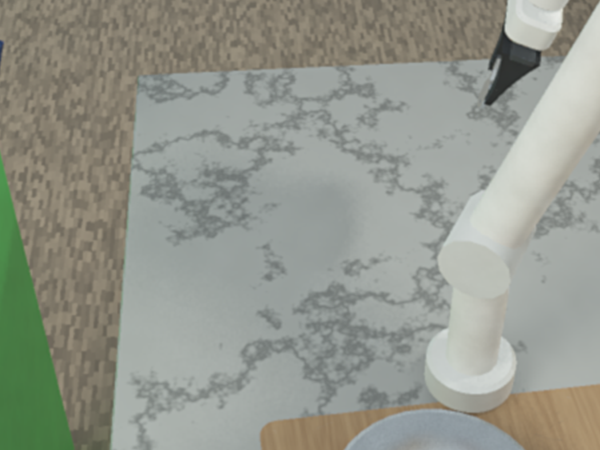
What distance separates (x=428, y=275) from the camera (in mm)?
1146

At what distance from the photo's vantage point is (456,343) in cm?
99.0

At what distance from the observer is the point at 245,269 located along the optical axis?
1.16 m

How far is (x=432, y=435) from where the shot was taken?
0.96 meters

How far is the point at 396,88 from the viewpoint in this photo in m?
1.37

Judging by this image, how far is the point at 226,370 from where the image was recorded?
41.78 inches

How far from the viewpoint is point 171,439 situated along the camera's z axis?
1.01 metres

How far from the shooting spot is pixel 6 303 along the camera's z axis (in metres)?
1.48

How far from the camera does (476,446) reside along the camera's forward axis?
951mm
